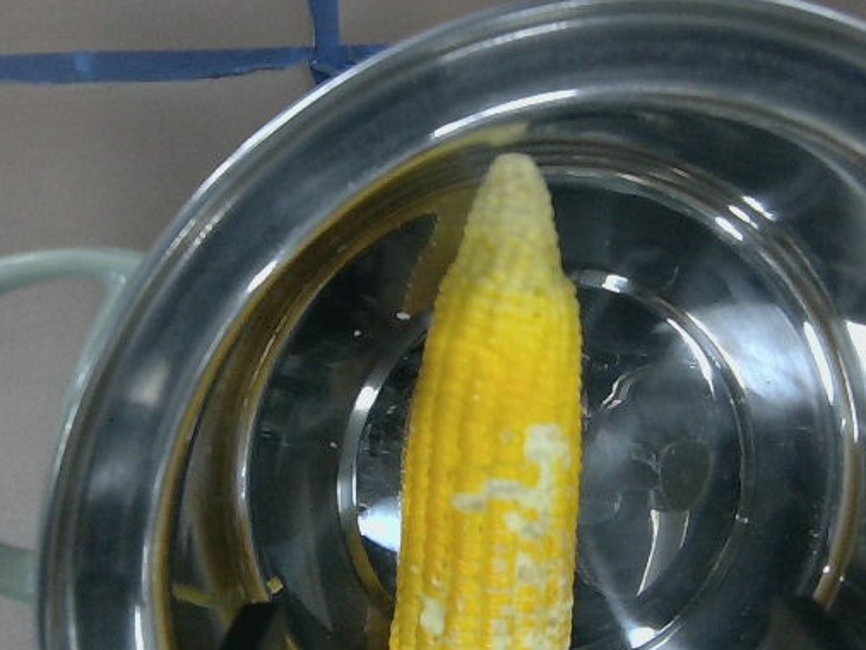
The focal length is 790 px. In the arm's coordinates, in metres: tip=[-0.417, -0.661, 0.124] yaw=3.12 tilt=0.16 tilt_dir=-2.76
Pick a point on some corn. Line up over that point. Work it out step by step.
Corn: pixel (480, 630)
Spot straight below the gripper: (494, 566)
Offset right in the picture ≈ -0.004 m
Offset up in the picture ≈ -0.015 m
Picture right, in the arm's axes = (cos(yaw), sin(yaw)) = (cos(3.12), sin(3.12)) = (-1.000, 0.022)
Picture up, in the arm's axes = (-sin(yaw), cos(yaw)) = (-0.022, -1.000)
Move = offset right × picture right + offset up × picture up = -0.004 × (-1.000, 0.022) + (-0.015) × (-0.022, -1.000) = (0.004, 0.015) m
Target = tip + move = (-0.417, -0.661) + (0.004, 0.015) = (-0.413, -0.646) m
Distance to move = √(0.004² + 0.015²) = 0.016 m
Lined up to begin with (within 0.02 m)? 0.016 < 0.02, so yes
